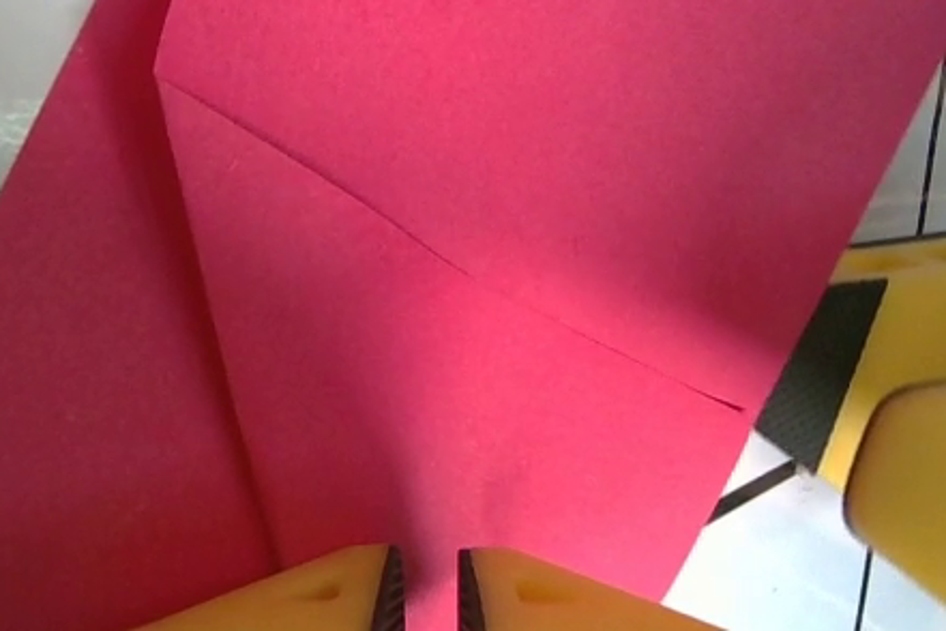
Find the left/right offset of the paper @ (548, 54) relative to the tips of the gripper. Right 1.3 cm.
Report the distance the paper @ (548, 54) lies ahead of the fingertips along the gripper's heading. Approx. 2.6 cm.
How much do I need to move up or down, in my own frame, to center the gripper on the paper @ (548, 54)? Up 5.3 cm.
